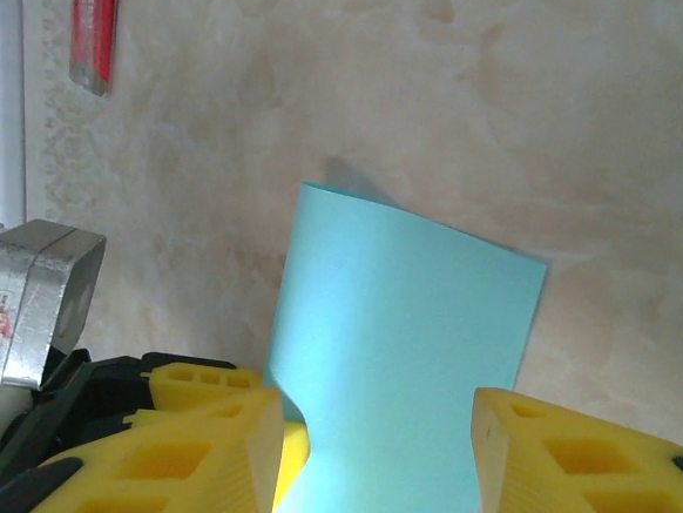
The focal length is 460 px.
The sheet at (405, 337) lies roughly 6 cm from the fingertips.
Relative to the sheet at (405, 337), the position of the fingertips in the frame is lower.
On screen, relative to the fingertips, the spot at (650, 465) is lower.
